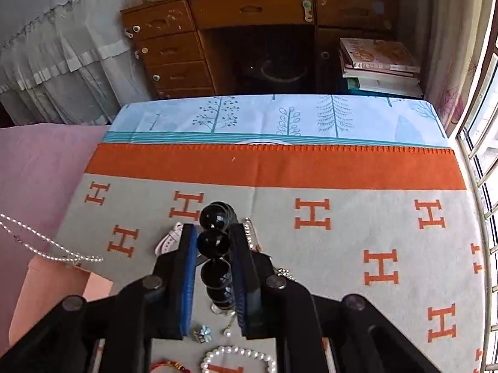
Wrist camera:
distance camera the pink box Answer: Roughly 324 mm from the viewpoint.
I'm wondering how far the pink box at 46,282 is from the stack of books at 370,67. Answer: approx 916 mm
